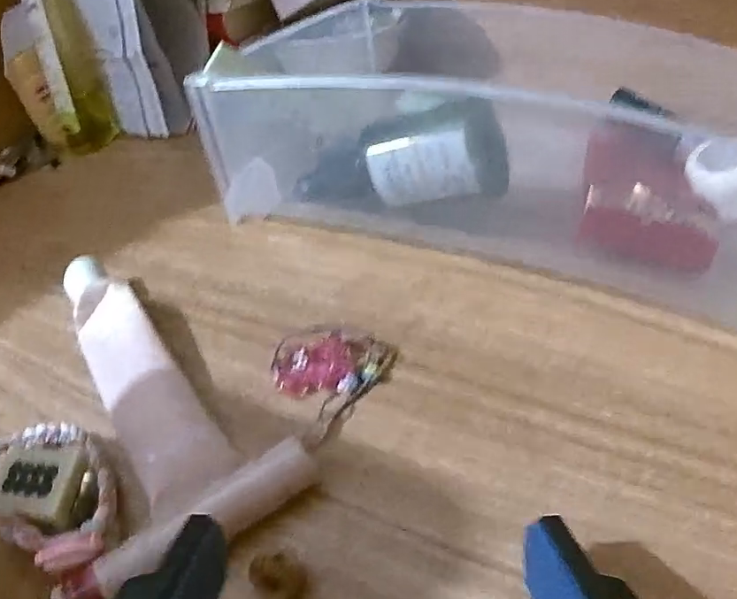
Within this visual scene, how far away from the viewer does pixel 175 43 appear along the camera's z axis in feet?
1.15

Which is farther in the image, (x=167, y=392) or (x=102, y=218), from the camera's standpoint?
(x=102, y=218)

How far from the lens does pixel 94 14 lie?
33.9 cm

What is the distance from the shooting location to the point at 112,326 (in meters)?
0.20

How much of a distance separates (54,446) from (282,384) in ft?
0.27

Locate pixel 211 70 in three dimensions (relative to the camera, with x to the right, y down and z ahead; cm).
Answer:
(-6.7, -10.2, 21.7)

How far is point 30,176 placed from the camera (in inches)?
15.77

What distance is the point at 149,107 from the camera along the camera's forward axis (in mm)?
369

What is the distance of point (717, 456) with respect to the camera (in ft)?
0.45

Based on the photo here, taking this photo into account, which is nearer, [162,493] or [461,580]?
[461,580]

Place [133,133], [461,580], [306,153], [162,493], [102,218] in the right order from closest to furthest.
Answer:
[461,580] → [162,493] → [306,153] → [102,218] → [133,133]

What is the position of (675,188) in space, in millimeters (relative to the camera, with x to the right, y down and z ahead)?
(99, -40, 156)

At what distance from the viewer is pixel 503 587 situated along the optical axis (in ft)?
0.39

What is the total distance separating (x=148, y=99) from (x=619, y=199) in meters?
0.34

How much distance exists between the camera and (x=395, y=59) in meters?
0.34

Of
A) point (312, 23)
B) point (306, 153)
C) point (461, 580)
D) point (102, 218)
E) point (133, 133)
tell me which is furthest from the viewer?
point (133, 133)

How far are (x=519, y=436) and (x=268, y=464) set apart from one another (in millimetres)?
74

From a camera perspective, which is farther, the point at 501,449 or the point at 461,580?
the point at 501,449

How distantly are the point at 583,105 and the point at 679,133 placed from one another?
3.1 centimetres

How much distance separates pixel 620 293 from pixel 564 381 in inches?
2.12

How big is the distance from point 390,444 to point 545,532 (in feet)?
0.22

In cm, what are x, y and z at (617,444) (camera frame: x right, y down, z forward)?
(7.4, 4.1, 14.6)

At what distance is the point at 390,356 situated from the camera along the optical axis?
0.608 feet
